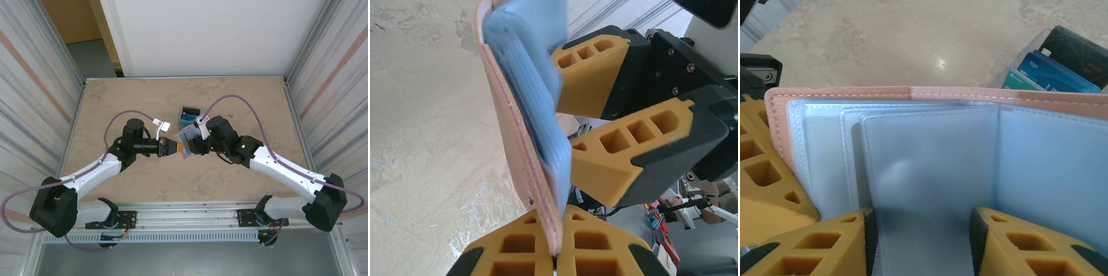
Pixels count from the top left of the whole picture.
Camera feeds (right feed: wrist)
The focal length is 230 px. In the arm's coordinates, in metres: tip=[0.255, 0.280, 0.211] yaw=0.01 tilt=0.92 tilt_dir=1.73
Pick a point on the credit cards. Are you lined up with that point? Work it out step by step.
Credit cards: pixel (1053, 72)
Where the gripper would land if lowered straight down: (924, 218)
Offset right in the image ≈ 0.126 m
Offset up in the image ≈ 0.171 m
Image right, in the arm's axes = (cos(yaw), sin(yaw)) = (cos(0.01), sin(0.01)) = (1.000, 0.010)
Image up, in the arm's axes = (-sin(yaw), cos(yaw)) = (-0.010, 1.000)
Move = offset right · image right + offset up · image up = 0.126 · (1.000, 0.010) + 0.171 · (-0.010, 1.000) = (0.124, 0.172) m
Goal = tip + move = (0.255, 0.280) + (0.124, 0.172) = (0.379, 0.452) m
Length of the move = √(0.124² + 0.172²) = 0.212 m
Lined up (within 0.02 m)? 0.212 ≥ 0.02, so no
